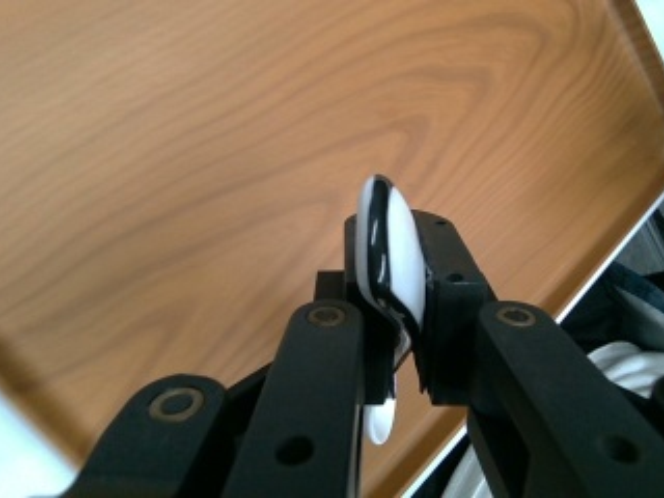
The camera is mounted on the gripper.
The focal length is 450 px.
**Question:** is the camera less than 30 centimeters away from point 9,202
**Answer:** Yes

**Question:** What's the distance from my viewpoint to point 467,187?
**Answer:** 23.3 centimeters

**Question:** Which has more distance from the camera: point 627,231 or point 472,341?
**Answer:** Point 627,231

**Question:** Where along the depth axis is point 540,345, counting from the camera?
**Answer:** 6.6 centimeters

**Question:** depth from camera for point 194,25
**Answer:** 18.8 centimeters

**Question:** Depth of point 434,115 from the viewer?
**Answer:** 22.7 centimeters

